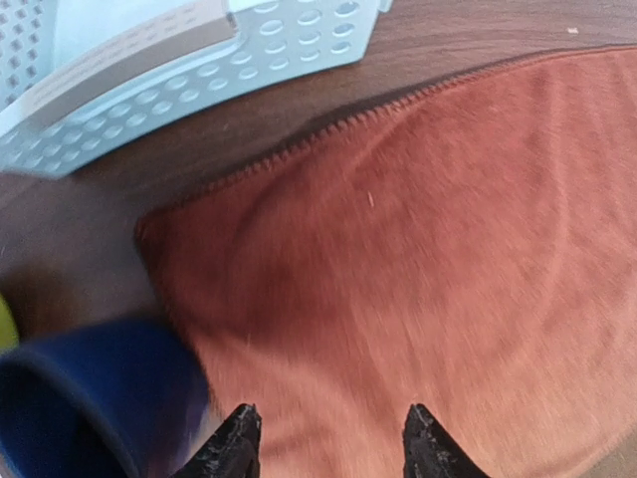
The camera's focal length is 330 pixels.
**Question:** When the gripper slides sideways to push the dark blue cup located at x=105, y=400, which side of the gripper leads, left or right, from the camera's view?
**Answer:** Left.

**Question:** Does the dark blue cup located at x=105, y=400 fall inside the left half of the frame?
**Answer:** Yes.

